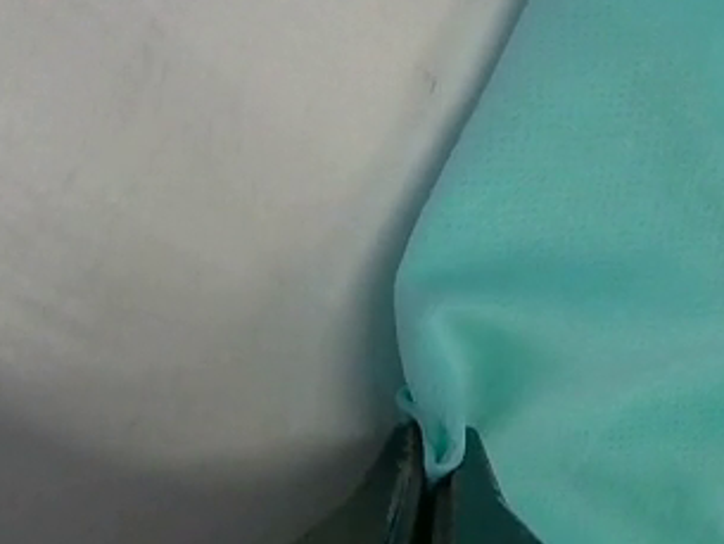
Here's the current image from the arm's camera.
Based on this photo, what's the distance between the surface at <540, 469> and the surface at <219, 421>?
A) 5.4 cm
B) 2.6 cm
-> A)
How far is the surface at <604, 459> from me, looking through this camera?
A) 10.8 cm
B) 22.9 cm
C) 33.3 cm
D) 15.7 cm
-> D)
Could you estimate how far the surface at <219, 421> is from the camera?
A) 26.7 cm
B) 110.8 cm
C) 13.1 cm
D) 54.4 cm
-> C)
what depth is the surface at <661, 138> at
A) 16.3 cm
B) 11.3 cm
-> A)
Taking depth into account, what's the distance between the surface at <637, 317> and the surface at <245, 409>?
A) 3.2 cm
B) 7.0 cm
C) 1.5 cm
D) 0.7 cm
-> B)
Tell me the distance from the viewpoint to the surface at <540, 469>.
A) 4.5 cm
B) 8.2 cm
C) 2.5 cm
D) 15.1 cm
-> D)
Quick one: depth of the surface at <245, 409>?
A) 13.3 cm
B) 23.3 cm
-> A)
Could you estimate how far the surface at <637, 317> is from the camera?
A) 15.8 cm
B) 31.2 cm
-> A)
